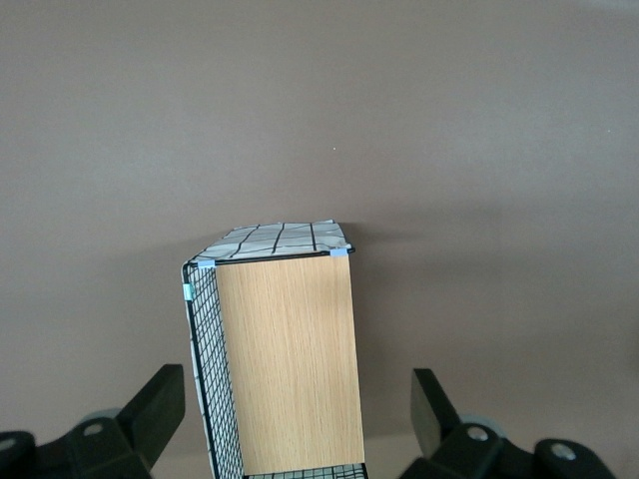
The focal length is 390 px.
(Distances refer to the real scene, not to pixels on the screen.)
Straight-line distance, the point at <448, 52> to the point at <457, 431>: 22.1 in.
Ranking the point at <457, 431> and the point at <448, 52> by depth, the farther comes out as the point at <448, 52>.
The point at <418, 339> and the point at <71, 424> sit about 22.6 in from each other.
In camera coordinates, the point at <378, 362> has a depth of 24.0 in.
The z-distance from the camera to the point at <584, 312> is 24.0 in.
